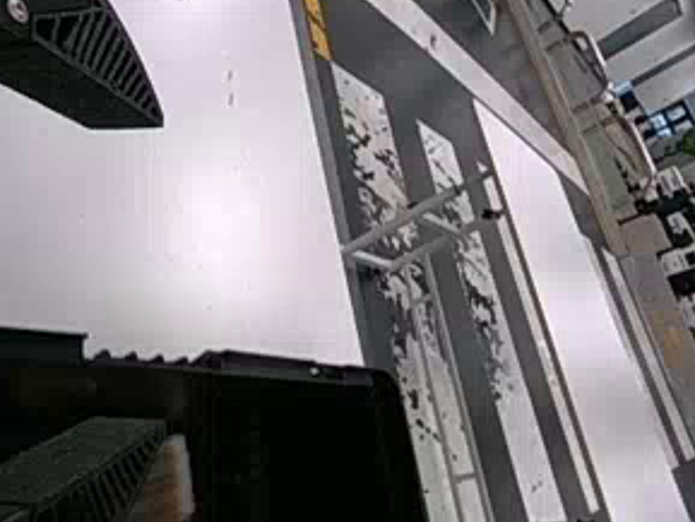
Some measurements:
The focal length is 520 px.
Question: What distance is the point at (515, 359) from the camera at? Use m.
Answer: 2.738 metres

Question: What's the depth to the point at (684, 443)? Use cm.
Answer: 493.8 centimetres

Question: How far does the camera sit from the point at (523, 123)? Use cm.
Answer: 501.3 centimetres

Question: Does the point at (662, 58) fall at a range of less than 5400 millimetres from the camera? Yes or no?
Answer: no

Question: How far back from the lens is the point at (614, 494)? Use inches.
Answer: 39.5 inches

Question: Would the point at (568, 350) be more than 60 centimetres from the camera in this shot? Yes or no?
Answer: yes

